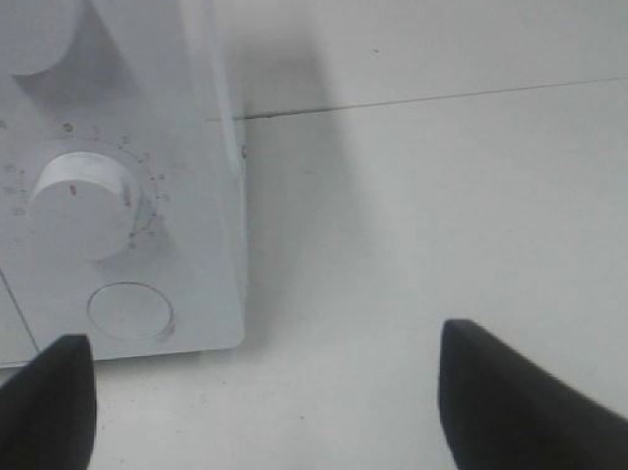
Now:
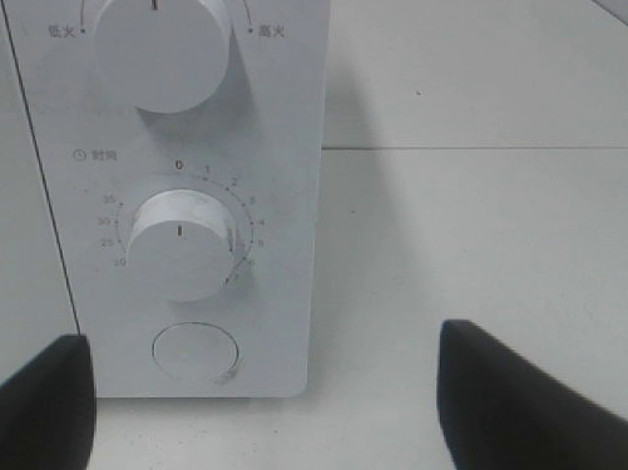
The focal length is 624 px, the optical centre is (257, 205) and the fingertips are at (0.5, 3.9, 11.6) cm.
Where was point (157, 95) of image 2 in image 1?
[15, 58]
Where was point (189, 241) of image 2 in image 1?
[84, 199]
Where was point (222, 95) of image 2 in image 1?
[90, 56]
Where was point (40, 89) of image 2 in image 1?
out of view
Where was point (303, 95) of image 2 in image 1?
[169, 45]
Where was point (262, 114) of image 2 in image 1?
[134, 70]
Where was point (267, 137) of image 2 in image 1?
[145, 91]
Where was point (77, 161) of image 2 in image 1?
out of view
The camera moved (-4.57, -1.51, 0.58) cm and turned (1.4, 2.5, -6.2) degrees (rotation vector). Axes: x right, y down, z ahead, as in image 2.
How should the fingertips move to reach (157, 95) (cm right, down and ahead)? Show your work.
In image 1: (15, 58)
Lens distortion: small
With the camera's turn undone = (15, 58) rotated by (-1.4, -2.5, 6.2) degrees = (2, 45)
Parallax in x = 2 − 157 = -155 px
Pixels from centre = 2 − 257 = -255 px
Depth = (focal length × move right − pixels from centre × move ahead) / parallax = (624 × (-4.57) − (-255) × 0.58) / (-155) = (-2851.68 − (-147.9)) / (-155) = -2703.78 / (-155) = 17.4 cm
Right of the camera = (x − centre x) × depth / focal length = (157 − 257) × 17.4 / 624 = -2.8 cm
Down from the camera = (y − centre y) × depth / focal length = (95 − 205) × 17.4 / 624 = -3.1 cm
Offset = (right, down, depth) − fingertips = (-2.8, -3.1, 17.4) − (0.5, 3.9, 11.6) = (-3.3, -7.0, 5.8) cm
Between the fingers? no
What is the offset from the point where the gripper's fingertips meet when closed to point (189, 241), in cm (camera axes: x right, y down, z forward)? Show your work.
In image 1: (84, 199)
Lens distortion: small
With the camera's turn undone = (84, 199) rotated by (-1.4, -2.5, 6.2) degrees = (55, 194)
Parallax in x = 55 − 189 = -134 px
Pixels from centre = 55 − 257 = -202 px
Depth = (focal length × move right − pixels from centre × move ahead) / parallax = (624 × (-4.57) − (-202) × 0.58) / (-134) = (-2851.68 − (-117.16)) / (-134) = -2734.52 / (-134) = 20.4 cm
Right of the camera = (x − centre x) × depth / focal length = (189 − 257) × 20.4 / 624 = -2.2 cm
Down from the camera = (y − centre y) × depth / focal length = (241 − 205) × 20.4 / 624 = 1.2 cm
Offset = (right, down, depth) − fingertips = (-2.2, 1.2, 20.4) − (0.5, 3.9, 11.6) = (-2.7, -2.7, 8.8) cm
Between the fingers? no
